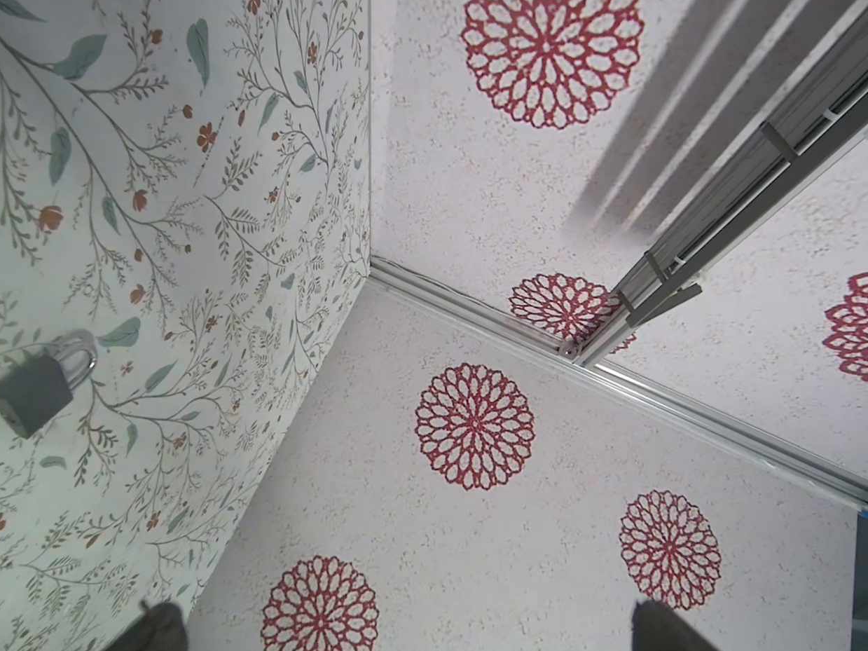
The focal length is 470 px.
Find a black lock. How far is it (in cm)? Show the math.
Pixel: (35, 391)
Opposite edges: (32, 358), (68, 403)
Size in pixels = √((68 - 32)² + (403 - 358)²) = 58 px
Real size ≈ 3.0 cm
Distance from the camera = focal length × real size / size in pixels = 470 × 3.0 / 58 = 24.3 cm
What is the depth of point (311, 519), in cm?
74.0
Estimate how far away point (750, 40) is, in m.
0.383
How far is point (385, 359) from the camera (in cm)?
84.5
